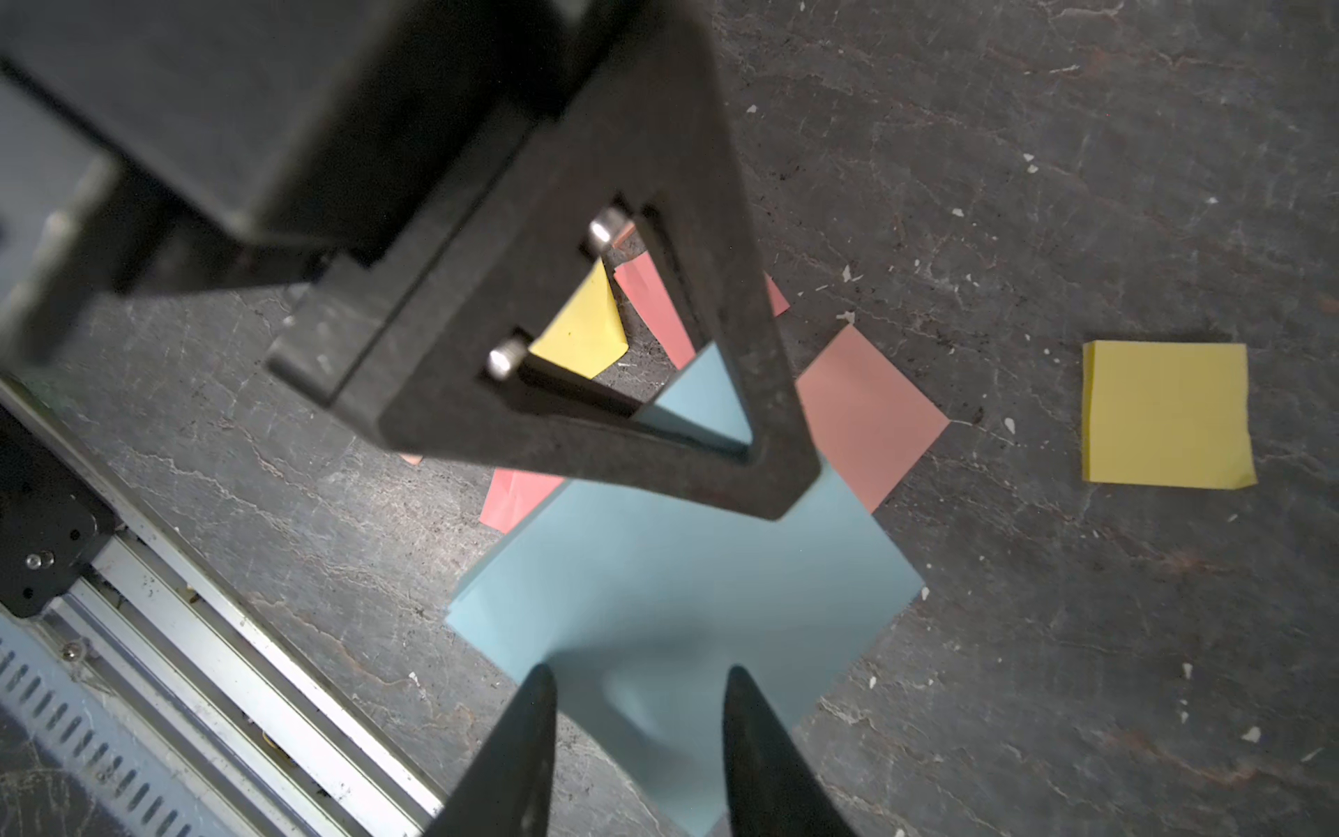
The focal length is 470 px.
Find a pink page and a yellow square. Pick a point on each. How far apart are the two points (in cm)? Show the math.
Pink page: at (876, 425), depth ~ 27.0 cm
Yellow square: at (1164, 393), depth ~ 27.2 cm
Offset across the image ~ 16.9 cm
Depth offset = 27.2 - 27.0 = 0.2 cm
Distance = sqrt(offset across the image**2 + depth offset**2) = sqrt(16.9**2 + 0.2**2) = 16.9 cm
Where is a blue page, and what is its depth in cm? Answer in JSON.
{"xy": [634, 588], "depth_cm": 9.9}
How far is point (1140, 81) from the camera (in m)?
0.289
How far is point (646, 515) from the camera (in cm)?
9.7
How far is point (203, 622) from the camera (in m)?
0.280
